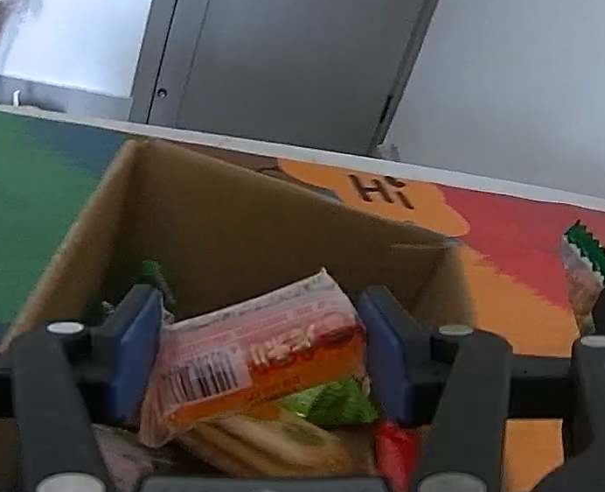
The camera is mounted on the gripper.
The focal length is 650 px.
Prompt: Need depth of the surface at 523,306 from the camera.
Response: 47 cm.

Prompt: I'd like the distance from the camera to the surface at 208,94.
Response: 202 cm.

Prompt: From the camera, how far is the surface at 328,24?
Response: 197 cm.

